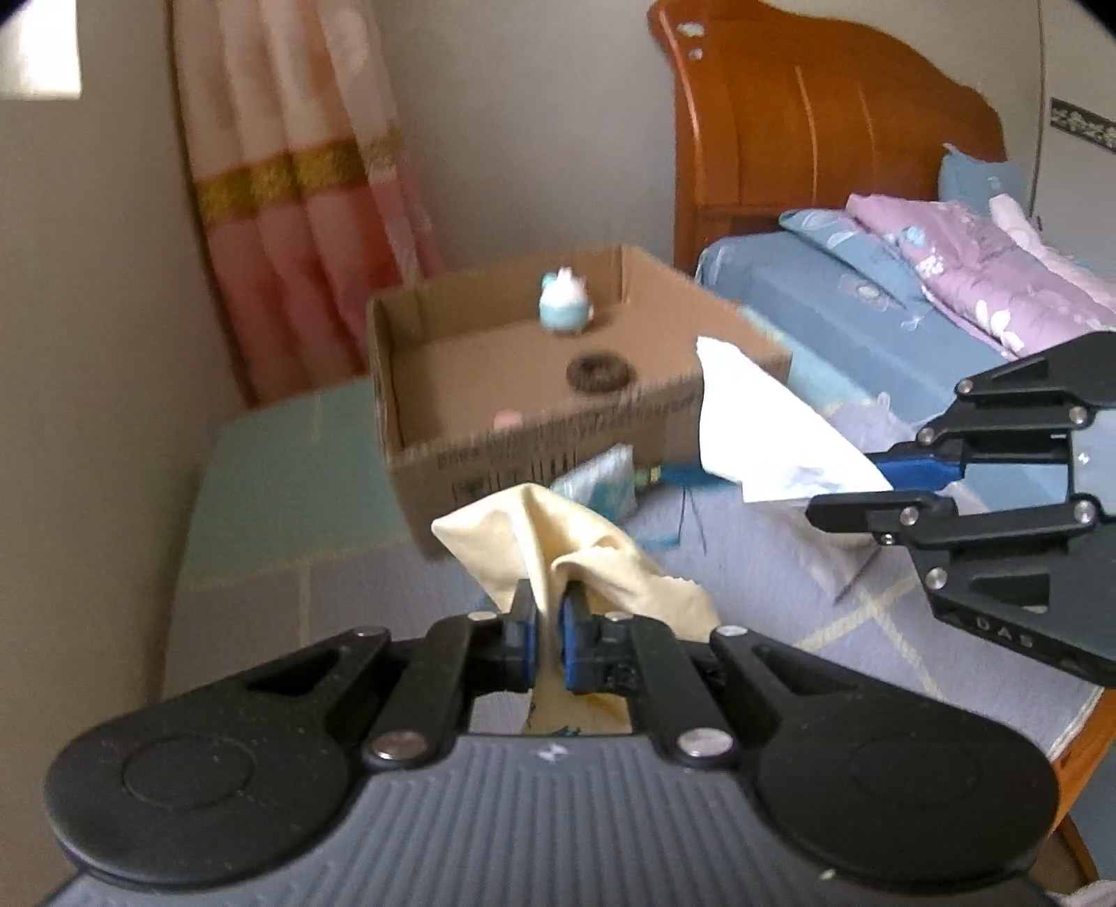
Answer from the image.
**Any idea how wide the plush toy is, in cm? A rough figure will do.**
4

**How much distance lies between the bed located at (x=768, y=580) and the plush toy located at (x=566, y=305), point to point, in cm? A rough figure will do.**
28

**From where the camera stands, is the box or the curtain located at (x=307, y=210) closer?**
box

